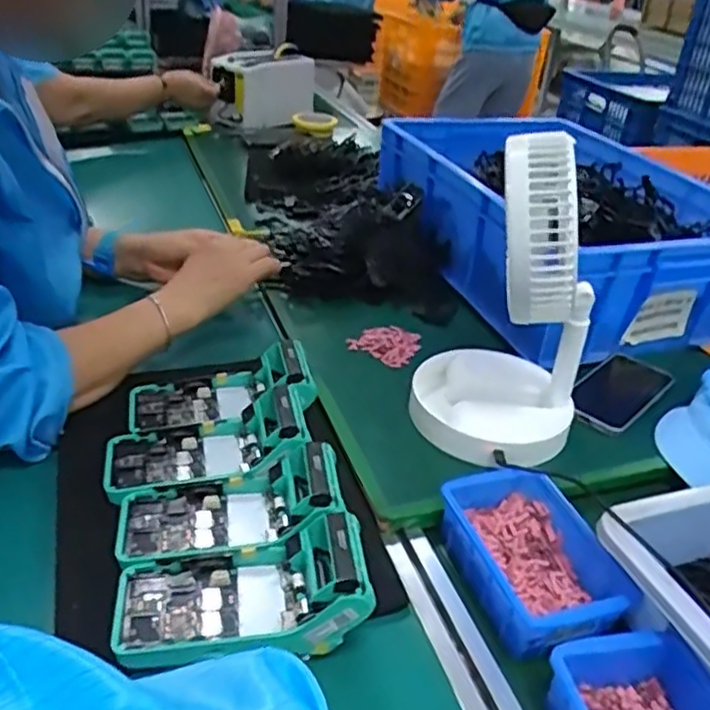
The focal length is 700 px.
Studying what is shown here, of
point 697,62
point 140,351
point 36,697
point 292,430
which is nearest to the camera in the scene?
point 36,697

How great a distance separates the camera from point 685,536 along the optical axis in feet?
1.820

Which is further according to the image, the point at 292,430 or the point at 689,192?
the point at 689,192

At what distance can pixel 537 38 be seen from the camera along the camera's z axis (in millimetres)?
2139

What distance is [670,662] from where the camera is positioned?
18.92 inches

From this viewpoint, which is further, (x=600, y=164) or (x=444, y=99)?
(x=444, y=99)

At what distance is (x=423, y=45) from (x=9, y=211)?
1820 millimetres

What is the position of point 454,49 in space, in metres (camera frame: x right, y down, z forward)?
(0.314, -0.963, 2.211)

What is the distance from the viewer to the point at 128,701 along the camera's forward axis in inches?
8.36

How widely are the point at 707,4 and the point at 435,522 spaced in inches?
55.01

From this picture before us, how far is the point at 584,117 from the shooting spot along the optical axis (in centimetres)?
183.3

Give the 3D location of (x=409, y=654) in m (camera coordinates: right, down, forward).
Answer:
(0.039, 0.214, 0.502)

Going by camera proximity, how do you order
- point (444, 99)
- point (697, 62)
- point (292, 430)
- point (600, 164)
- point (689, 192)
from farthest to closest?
1. point (444, 99)
2. point (697, 62)
3. point (600, 164)
4. point (689, 192)
5. point (292, 430)

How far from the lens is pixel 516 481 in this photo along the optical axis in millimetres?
586

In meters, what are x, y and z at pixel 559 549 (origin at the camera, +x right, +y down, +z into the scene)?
(0.166, 0.158, 0.569)

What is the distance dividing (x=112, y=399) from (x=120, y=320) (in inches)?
3.16

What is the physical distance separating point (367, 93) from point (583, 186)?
67.10 inches

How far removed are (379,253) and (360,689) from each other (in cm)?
55.4

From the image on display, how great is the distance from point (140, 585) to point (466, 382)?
36.8 centimetres

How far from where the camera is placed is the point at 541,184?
0.526 metres

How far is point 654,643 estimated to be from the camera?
1.523ft

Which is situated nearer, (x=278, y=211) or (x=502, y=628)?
(x=502, y=628)

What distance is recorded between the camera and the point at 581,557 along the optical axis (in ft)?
1.819
